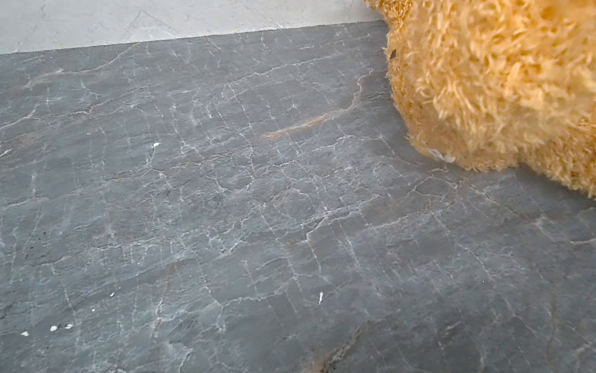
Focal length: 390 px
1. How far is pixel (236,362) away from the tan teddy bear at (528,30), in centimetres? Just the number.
17.5
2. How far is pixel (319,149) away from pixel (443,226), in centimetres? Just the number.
10.4
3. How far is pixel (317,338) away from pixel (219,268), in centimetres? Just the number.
6.9
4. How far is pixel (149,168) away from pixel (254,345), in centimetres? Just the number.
15.0
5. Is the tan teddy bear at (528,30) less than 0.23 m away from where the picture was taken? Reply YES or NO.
YES.
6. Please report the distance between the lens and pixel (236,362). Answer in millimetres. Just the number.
191
